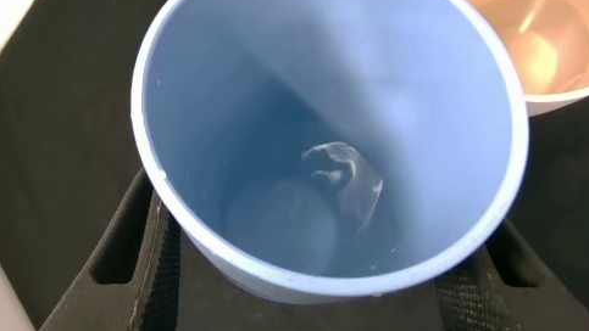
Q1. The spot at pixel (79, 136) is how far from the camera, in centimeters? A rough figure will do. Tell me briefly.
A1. The distance from the camera to the spot at pixel (79, 136) is 37 cm.

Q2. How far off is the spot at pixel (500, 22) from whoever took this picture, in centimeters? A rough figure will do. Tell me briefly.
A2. The distance from the camera to the spot at pixel (500, 22) is 23 cm.

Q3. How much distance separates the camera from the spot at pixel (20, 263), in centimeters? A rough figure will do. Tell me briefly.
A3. The distance from the camera to the spot at pixel (20, 263) is 39 cm.

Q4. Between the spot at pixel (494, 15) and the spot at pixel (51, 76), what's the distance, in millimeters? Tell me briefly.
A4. From the spot at pixel (494, 15) to the spot at pixel (51, 76) it is 390 mm.

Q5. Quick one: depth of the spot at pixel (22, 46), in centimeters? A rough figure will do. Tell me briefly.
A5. The distance between the lens and the spot at pixel (22, 46) is 40 cm.

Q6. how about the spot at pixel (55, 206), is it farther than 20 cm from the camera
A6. yes

